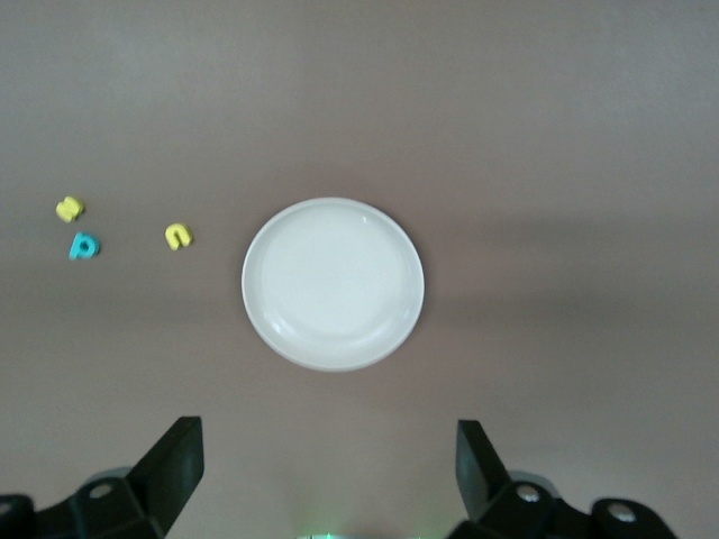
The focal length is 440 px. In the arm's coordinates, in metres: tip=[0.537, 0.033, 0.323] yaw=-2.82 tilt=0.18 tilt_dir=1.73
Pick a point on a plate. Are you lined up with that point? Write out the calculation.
Plate: at (333, 280)
Going straight down, the gripper lands at: (357, 241)
Gap right in the image ~ -0.029 m
Gap up in the image ~ -0.045 m
Image right, in the arm's axes = (cos(yaw), sin(yaw)) = (cos(-2.82), sin(-2.82)) = (-0.949, -0.316)
Image up, in the arm's axes = (-sin(yaw), cos(yaw)) = (0.316, -0.949)
Move = gap right * image right + gap up * image up = -0.029 * (-0.949, -0.316) + (-0.045) * (0.316, -0.949) = (0.013, 0.052) m
New position = tip + move = (0.537, 0.033) + (0.013, 0.052) = (0.550, 0.085) m
Length of the move = sqrt(0.013**2 + 0.052**2) = 0.054 m
Lined up (within 0.02 m)? 0.054 >= 0.02, so no
